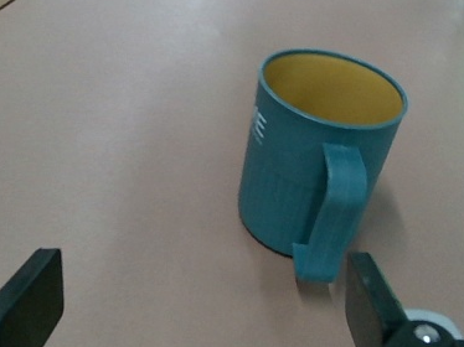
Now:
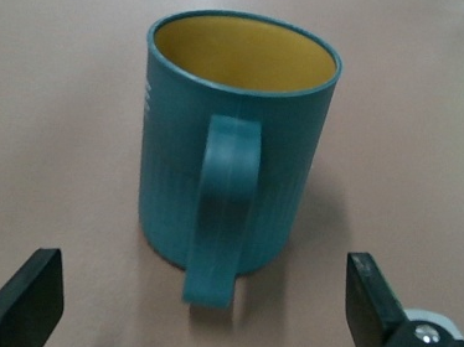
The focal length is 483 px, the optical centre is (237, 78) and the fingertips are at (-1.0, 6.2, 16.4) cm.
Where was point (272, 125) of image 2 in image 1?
[365, 149]
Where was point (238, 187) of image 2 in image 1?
[353, 199]
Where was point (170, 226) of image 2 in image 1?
[275, 222]
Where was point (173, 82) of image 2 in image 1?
[288, 118]
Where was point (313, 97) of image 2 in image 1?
[392, 126]
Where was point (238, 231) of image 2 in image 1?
[347, 228]
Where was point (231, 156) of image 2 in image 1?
[347, 177]
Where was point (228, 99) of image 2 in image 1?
[336, 132]
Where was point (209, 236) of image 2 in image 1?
[326, 233]
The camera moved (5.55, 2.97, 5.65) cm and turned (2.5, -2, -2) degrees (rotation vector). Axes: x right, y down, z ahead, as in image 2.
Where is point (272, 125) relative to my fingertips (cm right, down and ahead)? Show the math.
In image 1: (365, 149)
Lens distortion: small
With the camera's turn undone = (365, 149) rotated by (-2.5, 2, 2) degrees = (381, 176)
Parallax in x = 381 − 272 = 109 px
Pixels from centre = 381 − 237 = 144 px
Depth = (focal length × move right − pixels from centre × move ahead) ÷ parallax = (483 × 5.55 − 144 × 5.65) ÷ 109 = (2680.65 − 813.6) ÷ 109 = 1867.05 ÷ 109 = 17.1 cm
Right of the camera = (x − centre x) × depth ÷ focal length = (272 − 237) × 17.1 ÷ 483 = 1.2 cm
Down from the camera = (y − centre y) × depth ÷ focal length = (125 − 78) × 17.1 ÷ 483 = 1.7 cm
Offset = (right, down, depth) − fingertips = (1.2, 1.7, 17.1) − (-1.0, 6.2, 16.4) = (2.2, -4.5, 0.7) cm
Between the fingers? no
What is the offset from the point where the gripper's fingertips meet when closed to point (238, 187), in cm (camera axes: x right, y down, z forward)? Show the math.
In image 1: (353, 199)
Lens distortion: small
With the camera's turn undone = (353, 199) rotated by (-2.5, 2, 2) degrees = (368, 227)
Parallax in x = 368 − 238 = 130 px
Pixels from centre = 368 − 237 = 131 px
Depth = (focal length × move right − pixels from centre × move ahead) ÷ parallax = (483 × 5.55 − 131 × 5.65) ÷ 130 = (2680.65 − 740.15) ÷ 130 = 1940.5 ÷ 130 = 14.9 cm
Right of the camera = (x − centre x) × depth ÷ focal length = (238 − 237) × 14.9 ÷ 483 = 0.0 cm
Down from the camera = (y − centre y) × depth ÷ focal length = (187 − 78) × 14.9 ÷ 483 = 3.4 cm
Offset = (right, down, depth) − fingertips = (0.0, 3.4, 14.9) − (-1.0, 6.2, 16.4) = (1.0, -2.8, -1.5) cm
Between the fingers? no
